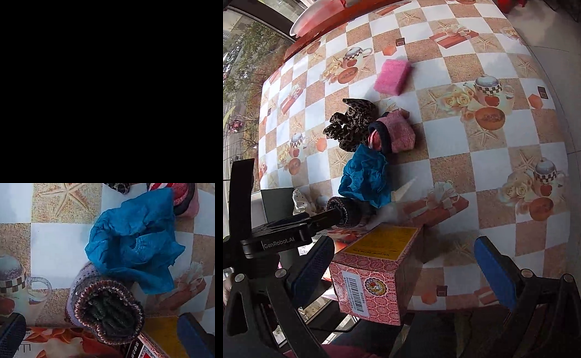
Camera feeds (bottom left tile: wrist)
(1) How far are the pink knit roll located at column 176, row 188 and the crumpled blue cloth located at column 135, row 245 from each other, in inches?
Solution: 2.8
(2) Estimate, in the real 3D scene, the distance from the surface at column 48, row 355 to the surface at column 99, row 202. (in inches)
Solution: 5.7
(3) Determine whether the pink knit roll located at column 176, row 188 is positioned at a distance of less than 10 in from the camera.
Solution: yes
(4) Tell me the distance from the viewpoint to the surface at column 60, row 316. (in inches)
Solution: 7.0
